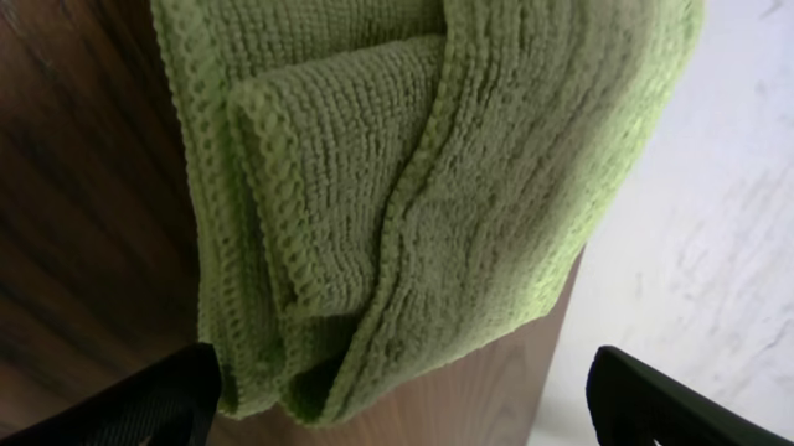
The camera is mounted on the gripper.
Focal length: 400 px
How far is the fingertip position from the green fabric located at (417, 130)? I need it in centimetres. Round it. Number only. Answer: 5
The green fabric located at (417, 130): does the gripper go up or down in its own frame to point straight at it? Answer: up
